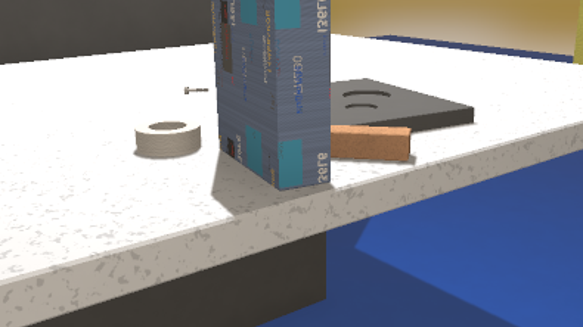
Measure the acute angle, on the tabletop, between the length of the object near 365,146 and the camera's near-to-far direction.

~76°.

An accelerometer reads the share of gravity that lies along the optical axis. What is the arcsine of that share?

~17°.

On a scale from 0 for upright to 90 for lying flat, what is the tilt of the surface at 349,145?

~0°.

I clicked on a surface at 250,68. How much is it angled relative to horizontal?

~90°.

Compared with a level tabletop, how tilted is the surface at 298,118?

~90°.

